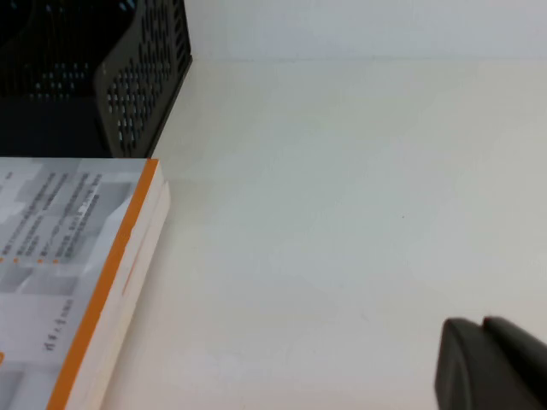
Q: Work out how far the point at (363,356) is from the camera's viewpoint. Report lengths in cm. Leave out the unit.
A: 29.0
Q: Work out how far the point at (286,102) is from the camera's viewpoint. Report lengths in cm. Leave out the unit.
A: 50.5
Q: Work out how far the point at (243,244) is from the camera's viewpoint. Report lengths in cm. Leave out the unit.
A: 35.8
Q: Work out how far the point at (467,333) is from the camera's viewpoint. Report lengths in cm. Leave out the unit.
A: 10.4
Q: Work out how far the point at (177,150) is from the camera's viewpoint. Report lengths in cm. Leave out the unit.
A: 44.8
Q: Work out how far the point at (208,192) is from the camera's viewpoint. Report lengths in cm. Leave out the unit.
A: 40.3
